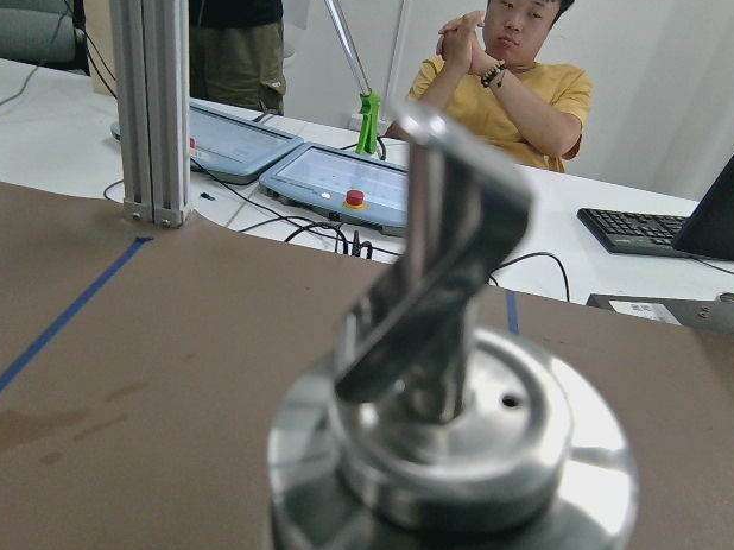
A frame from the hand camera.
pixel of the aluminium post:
[158, 111]
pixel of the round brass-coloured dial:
Not found
